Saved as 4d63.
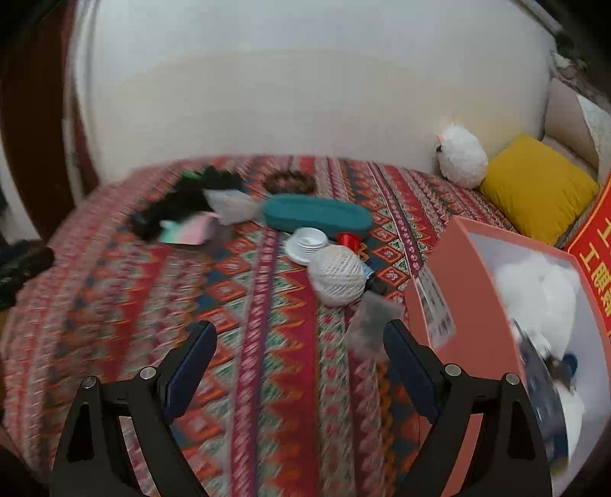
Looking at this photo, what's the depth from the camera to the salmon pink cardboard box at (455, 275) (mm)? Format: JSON {"estimate_mm": 183}
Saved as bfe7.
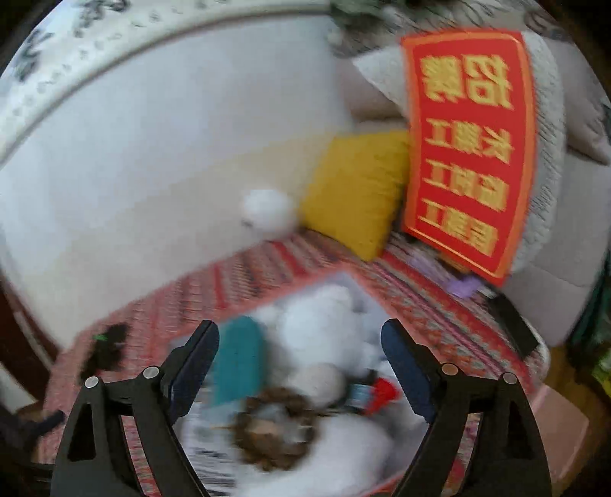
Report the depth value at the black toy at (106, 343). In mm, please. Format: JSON {"estimate_mm": 468}
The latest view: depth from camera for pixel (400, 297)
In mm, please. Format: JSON {"estimate_mm": 471}
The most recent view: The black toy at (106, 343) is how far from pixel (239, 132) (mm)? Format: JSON {"estimate_mm": 768}
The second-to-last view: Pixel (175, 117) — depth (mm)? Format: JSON {"estimate_mm": 523}
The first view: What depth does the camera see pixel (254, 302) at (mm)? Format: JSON {"estimate_mm": 257}
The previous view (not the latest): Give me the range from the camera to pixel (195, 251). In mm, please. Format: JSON {"estimate_mm": 306}
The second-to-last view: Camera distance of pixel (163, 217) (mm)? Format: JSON {"estimate_mm": 312}
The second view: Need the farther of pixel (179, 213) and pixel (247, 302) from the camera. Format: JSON {"estimate": "pixel (179, 213)"}
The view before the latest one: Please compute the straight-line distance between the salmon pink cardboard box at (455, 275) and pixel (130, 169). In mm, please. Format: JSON {"estimate_mm": 905}
